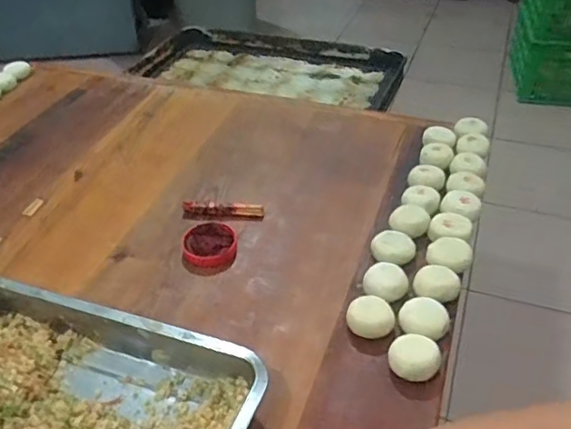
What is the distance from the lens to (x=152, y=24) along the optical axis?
246.6 centimetres

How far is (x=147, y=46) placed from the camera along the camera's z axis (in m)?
2.503

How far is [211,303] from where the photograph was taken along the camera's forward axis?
0.648m

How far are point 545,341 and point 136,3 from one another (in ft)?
6.618

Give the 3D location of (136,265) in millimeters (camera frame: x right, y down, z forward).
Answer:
(-184, 64, 694)

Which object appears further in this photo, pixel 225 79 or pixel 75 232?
pixel 225 79

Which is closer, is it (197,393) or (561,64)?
(197,393)

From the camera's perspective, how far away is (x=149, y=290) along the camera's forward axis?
0.662 m

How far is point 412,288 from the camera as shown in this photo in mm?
638

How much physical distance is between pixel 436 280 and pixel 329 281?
122 mm

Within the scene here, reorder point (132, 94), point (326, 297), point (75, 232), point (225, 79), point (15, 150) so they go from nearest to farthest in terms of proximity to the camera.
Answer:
point (326, 297) < point (75, 232) < point (15, 150) < point (132, 94) < point (225, 79)

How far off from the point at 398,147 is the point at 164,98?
427mm

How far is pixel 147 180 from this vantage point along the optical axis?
836 millimetres

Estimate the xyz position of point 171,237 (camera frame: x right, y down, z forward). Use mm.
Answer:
(-150, 30, 734)

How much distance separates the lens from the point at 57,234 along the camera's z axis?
737 mm

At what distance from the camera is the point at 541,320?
55.23 inches

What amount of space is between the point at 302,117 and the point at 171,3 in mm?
1645

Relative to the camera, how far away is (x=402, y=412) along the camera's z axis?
53.2cm

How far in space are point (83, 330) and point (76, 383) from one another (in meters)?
0.055

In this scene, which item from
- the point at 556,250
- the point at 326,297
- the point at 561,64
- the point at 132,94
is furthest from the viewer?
the point at 561,64

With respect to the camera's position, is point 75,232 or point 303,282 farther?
point 75,232

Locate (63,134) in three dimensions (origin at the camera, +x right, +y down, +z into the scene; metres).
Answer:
(-0.365, -0.132, 0.921)

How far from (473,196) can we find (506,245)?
929 mm
